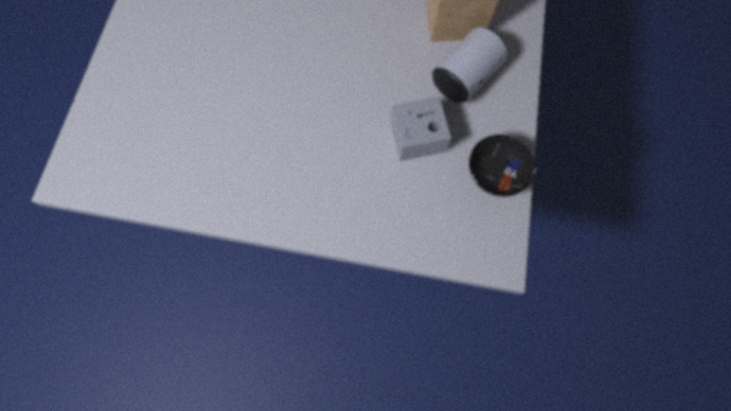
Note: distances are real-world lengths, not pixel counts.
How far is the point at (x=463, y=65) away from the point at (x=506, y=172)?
7 inches
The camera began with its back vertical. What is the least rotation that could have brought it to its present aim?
75 deg
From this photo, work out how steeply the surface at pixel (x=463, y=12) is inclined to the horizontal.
90 deg
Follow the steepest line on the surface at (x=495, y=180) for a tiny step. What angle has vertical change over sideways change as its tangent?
1 deg
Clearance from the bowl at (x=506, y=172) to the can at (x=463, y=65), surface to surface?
3 inches
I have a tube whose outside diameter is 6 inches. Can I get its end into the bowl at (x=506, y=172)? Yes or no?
no
